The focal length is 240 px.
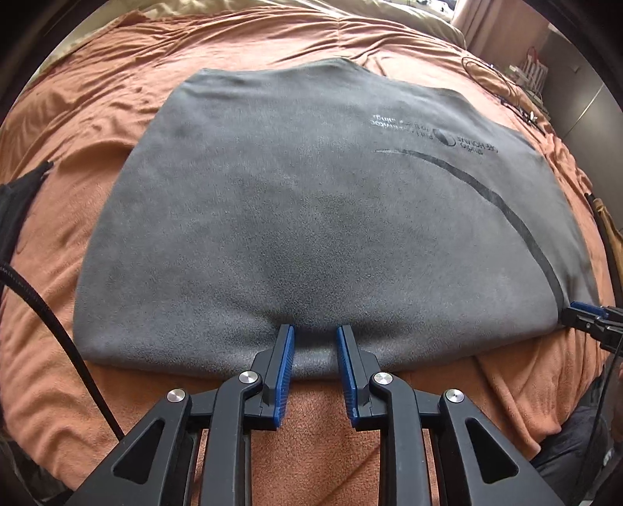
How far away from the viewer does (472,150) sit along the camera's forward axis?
0.190m

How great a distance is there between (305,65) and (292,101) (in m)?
0.102

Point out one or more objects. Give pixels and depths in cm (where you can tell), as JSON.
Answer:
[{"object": "folded grey garment", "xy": [311, 202], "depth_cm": 13.9}, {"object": "black garment", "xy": [15, 202]}]

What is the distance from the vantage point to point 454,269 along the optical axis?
0.134 m

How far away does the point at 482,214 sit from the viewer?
0.157 m

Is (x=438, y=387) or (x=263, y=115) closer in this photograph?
(x=438, y=387)

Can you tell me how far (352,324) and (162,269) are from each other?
0.351ft

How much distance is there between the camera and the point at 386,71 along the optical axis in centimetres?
27.0

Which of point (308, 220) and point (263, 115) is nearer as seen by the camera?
point (308, 220)

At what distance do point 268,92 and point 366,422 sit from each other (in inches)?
10.38

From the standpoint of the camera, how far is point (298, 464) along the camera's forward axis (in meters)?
0.089

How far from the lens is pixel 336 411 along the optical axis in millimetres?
104

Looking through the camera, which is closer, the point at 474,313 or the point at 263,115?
the point at 474,313

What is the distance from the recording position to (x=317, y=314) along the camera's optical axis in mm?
116

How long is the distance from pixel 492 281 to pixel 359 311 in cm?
10.4

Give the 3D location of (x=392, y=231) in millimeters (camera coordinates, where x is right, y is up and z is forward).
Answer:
(49, 23, 138)

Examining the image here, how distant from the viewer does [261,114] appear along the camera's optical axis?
0.562 feet

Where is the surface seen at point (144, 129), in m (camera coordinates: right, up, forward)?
(-0.177, 0.148, 0.173)
